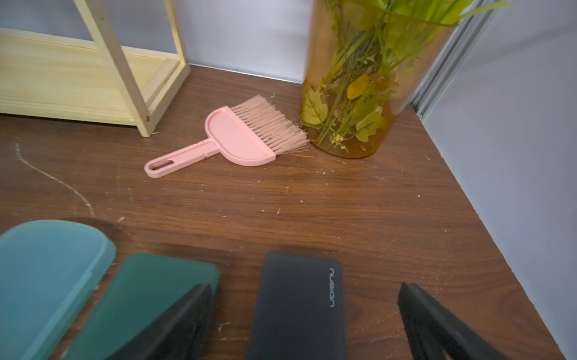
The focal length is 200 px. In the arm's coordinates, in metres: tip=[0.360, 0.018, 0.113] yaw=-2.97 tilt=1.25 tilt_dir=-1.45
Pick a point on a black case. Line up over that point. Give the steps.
Black case: pixel (299, 305)
Going straight down, the gripper lands at: (283, 330)
Offset right in the picture ≈ 0.012 m
Offset up in the picture ≈ 0.015 m
Picture right, in the arm's axes = (cos(yaw), sin(yaw)) = (cos(-2.97), sin(-2.97)) = (-0.985, -0.171)
Picture up, in the arm's axes = (-sin(yaw), cos(yaw)) = (0.171, -0.985)
Move = offset right × picture right + offset up × picture up = 0.012 × (-0.985, -0.171) + 0.015 × (0.171, -0.985) = (-0.009, -0.017) m
Target = tip + move = (0.360, 0.018) + (-0.009, -0.017) = (0.351, 0.001) m
Length of the move = √((-0.009)² + (-0.017)²) = 0.019 m
Lined up to begin with (within 0.02 m)? 0.019 < 0.02, so yes
